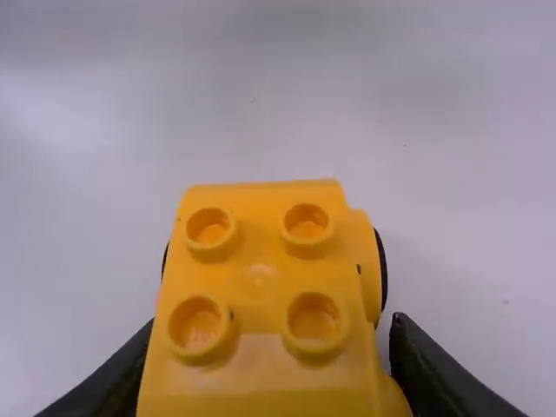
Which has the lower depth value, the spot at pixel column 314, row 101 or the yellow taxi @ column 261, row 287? the yellow taxi @ column 261, row 287
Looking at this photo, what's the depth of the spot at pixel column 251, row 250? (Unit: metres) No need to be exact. 0.07 metres
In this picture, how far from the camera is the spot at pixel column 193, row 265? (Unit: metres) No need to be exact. 0.07 metres
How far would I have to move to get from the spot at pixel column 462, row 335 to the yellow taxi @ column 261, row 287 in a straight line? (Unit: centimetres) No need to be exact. 7 centimetres
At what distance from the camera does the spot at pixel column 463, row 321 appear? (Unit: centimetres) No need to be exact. 11 centimetres
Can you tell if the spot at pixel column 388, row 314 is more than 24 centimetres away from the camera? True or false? false
